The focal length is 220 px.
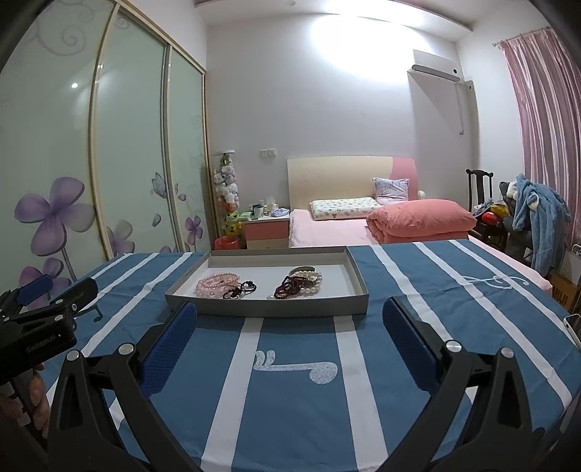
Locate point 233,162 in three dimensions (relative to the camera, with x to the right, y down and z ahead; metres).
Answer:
(-0.624, -0.807, 2.316)

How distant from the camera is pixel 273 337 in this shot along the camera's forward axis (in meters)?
0.275

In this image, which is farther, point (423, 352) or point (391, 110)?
point (391, 110)

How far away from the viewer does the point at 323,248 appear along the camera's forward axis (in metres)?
0.491

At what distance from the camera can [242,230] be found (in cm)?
227.1

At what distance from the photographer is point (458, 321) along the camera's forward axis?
0.792 feet

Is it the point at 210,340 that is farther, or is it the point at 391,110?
the point at 391,110

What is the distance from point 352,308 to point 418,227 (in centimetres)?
110.2

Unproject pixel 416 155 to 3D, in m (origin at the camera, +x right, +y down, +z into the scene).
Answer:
(1.484, -0.942, 2.213)

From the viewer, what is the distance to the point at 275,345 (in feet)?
0.862

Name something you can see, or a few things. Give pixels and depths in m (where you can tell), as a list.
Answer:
- shallow grey box (268, 309): 0.309 m
- small dark bead string (240, 289)

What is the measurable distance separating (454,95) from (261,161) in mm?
2750

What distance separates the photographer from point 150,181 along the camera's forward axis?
4.299 feet

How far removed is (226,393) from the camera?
7.37 inches

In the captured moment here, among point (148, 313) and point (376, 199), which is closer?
point (148, 313)

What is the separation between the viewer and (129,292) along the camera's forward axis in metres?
0.385

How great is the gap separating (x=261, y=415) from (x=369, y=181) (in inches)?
93.86

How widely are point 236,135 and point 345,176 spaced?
126.3 centimetres
